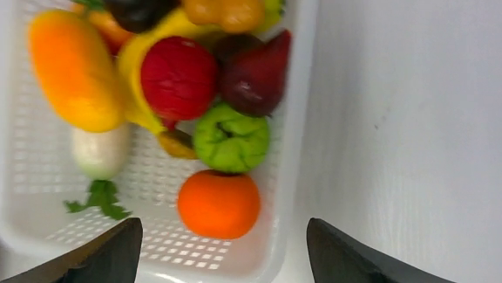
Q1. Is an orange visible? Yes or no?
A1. yes

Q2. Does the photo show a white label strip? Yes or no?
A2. no

